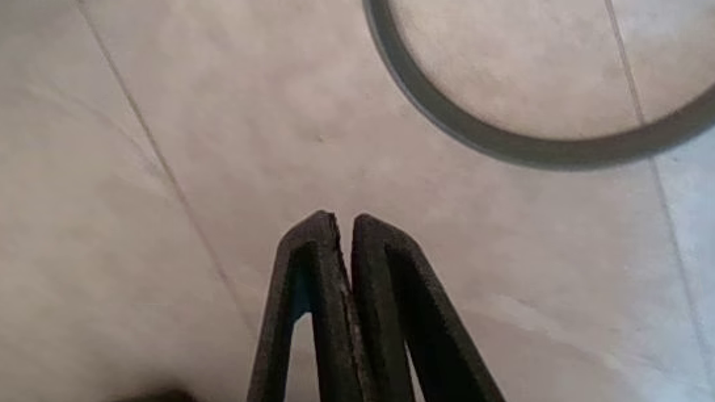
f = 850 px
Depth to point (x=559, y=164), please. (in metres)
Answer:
The camera is 0.557 metres from point (x=559, y=164).
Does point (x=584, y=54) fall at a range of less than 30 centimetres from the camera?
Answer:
no
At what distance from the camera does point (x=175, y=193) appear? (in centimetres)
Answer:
The camera is 58.2 centimetres from point (x=175, y=193).
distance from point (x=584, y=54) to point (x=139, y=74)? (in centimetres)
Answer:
27.7 centimetres or so.
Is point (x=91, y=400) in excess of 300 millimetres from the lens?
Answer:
yes
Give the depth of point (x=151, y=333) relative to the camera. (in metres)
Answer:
Looks like 0.631 metres.
